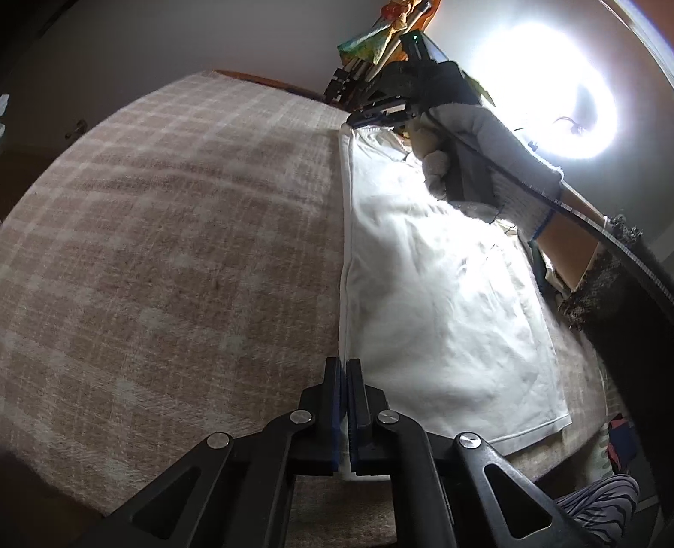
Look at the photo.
- From this vantage point, how far off is pixel <319, 497>?
a) 9.1 cm b) 5.8 cm
- a
- Between pixel <418, 254> and pixel <449, 398>, which is further from where the shot was taken?
a) pixel <418, 254> b) pixel <449, 398>
- a
- closer one? pixel <426, 445> / pixel <286, 391>
a) pixel <286, 391> b) pixel <426, 445>
- b
- Compute the depth of pixel <473, 272> in camera coordinates.
a) 26.0 cm b) 17.7 cm
- a
- How far off is pixel <286, 391> from pixel <501, 363>?
a) 20.3 cm b) 10.1 cm
- a
- How far away from the viewer does pixel <501, 363> sit?
a) 48.3 cm b) 20.3 cm c) 31.3 cm
- b
